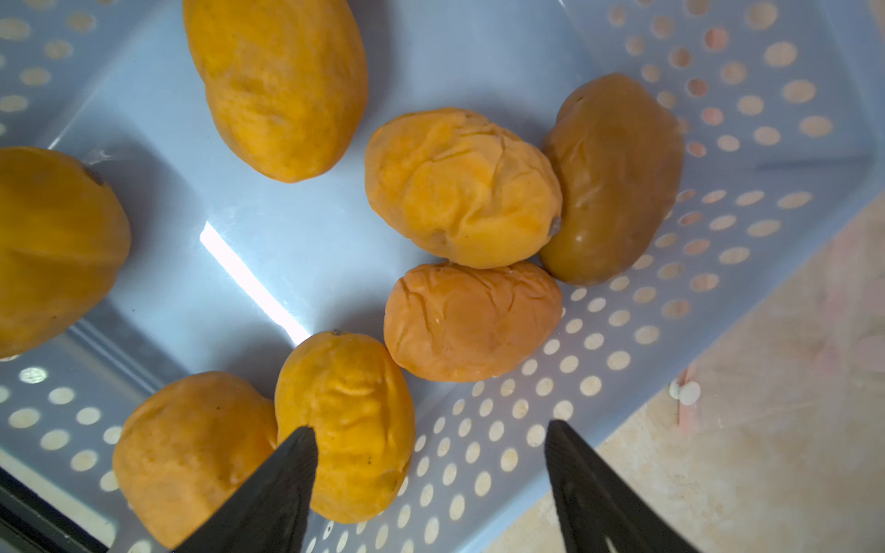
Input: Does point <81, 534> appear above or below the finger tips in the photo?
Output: Point <81, 534> appears below the finger tips in the photo.
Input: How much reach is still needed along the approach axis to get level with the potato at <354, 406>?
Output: About 3.2 cm, forward only.
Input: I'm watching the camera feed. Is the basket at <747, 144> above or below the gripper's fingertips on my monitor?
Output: In the shot, the basket at <747, 144> is above the gripper's fingertips.
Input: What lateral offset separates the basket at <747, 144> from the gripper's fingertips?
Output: It comes to 12.9 cm to the right.
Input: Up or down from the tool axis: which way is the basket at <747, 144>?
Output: Move up.
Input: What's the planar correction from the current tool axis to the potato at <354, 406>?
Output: Shift 3.4 cm to the left and 2.3 cm down.
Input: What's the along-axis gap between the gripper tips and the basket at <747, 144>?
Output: Looks like 7.3 cm.
